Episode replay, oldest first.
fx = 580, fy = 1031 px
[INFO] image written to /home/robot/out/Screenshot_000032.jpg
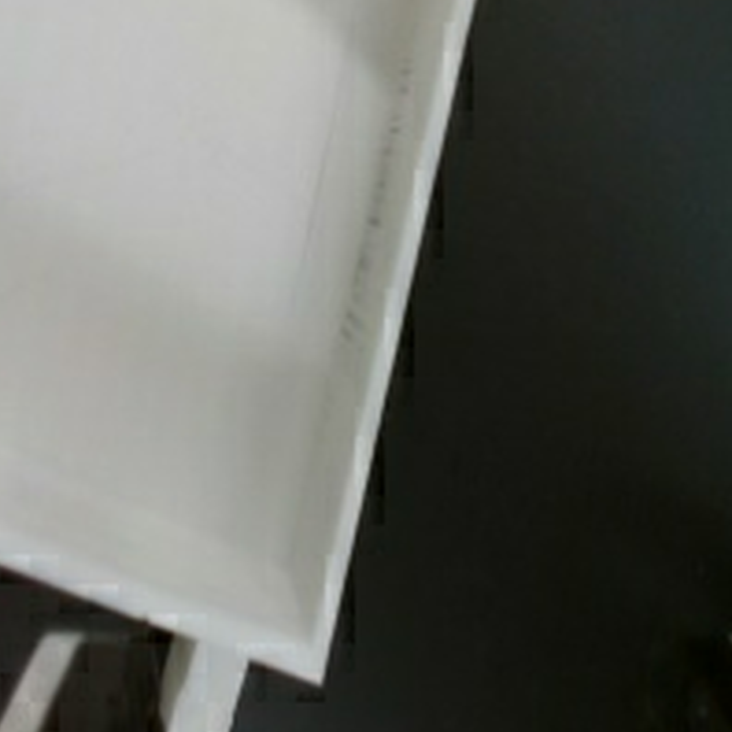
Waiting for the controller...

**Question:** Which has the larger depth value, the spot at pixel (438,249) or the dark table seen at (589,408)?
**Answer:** The dark table seen at (589,408)

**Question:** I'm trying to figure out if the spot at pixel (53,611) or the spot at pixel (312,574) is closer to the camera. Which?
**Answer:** The spot at pixel (312,574)

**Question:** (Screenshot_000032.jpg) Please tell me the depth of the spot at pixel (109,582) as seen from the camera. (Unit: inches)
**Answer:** 4.5 in

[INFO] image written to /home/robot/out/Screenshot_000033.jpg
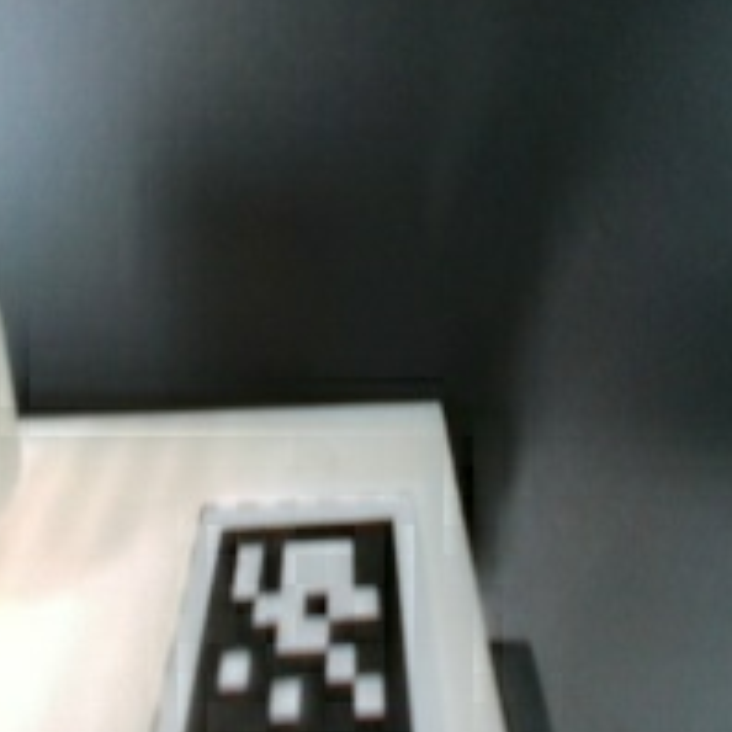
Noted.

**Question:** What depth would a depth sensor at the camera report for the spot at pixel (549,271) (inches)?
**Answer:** 3.1 in

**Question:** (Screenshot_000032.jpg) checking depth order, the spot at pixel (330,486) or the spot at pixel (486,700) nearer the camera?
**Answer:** The spot at pixel (330,486)

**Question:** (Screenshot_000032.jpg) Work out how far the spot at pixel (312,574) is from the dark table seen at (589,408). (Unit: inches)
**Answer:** 8.3 in

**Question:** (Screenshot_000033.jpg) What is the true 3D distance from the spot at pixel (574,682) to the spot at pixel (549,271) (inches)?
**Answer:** 1.6 in

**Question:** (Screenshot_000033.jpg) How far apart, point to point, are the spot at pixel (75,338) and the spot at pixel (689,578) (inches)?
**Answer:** 3.7 in

